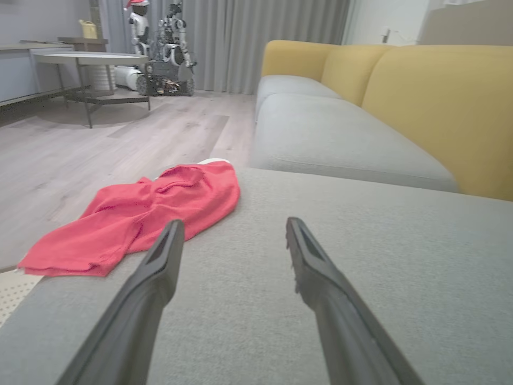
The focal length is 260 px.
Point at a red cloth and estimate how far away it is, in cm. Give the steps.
Location: (192, 195)
Edge pixels: (22, 267), (234, 174)
Size in the image = sqrt((234 - 22)**2 + (267 - 174)**2) = 232 px
True size ~ 31.0 cm
Depth = focal length * true size / size in the image = 260 * 31.0 / 232 = 34.7 cm
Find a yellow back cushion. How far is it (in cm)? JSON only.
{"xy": [476, 100], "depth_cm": 71.8}
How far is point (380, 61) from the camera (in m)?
1.40
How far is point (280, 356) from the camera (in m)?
0.22
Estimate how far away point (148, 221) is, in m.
0.33
